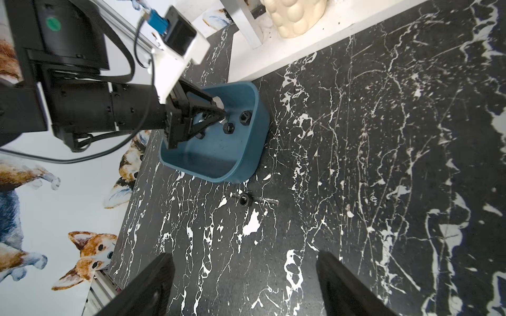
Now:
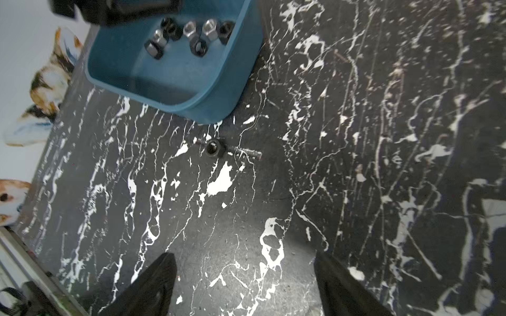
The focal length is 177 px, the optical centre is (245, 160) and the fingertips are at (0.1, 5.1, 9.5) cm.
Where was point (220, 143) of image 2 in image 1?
[249, 195]
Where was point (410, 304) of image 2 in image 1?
[401, 313]
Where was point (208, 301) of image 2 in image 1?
out of view
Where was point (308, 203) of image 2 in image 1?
[315, 236]
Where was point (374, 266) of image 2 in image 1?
[370, 283]
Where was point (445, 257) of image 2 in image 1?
[420, 272]
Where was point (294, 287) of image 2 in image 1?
[313, 304]
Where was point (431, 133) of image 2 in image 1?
[394, 177]
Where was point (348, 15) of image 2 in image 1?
[326, 98]
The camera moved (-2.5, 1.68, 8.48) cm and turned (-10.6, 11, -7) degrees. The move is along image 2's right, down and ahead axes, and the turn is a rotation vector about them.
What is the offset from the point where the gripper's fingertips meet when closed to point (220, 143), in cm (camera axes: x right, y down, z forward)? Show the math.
Same point in image 1: (249, 195)
Lens distortion: small, but non-square pixels can throw off triangulation
Estimated depth ≈ 20.6 cm
Right of the camera ≈ -2.9 cm
Down from the camera ≈ -1.8 cm
Offset = (right, down, depth) - fingertips = (-2.9, -1.8, 20.6) - (0.1, 5.1, 9.5) = (-3.0, -6.9, 11.1) cm
Would closing now pinch that exact spot? no
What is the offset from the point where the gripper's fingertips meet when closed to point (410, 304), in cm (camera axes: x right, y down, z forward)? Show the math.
Same point in image 1: (401, 313)
Lens distortion: small
Corrected for the turn = (401, 313) rotated by (10.6, -11, 7) degrees = (322, 262)
Parallax in x = 322 - 410 = -88 px
Pixels from centre = 322 - 245 = 77 px
Depth = (focal length * move right - pixels from centre * move ahead) / parallax = (177 * (-2.5) - 77 * 8.48) / (-88) = (-442.5 - 652.96) / (-88) = -1095.46 / (-88) = 12.4 cm
Right of the camera ≈ 11.6 cm
Down from the camera ≈ 9.4 cm
Offset = (right, down, depth) - fingertips = (11.6, 9.4, 12.4) - (0.1, 5.1, 9.5) = (11.5, 4.3, 2.9) cm
Would closing now pinch that exact spot? no
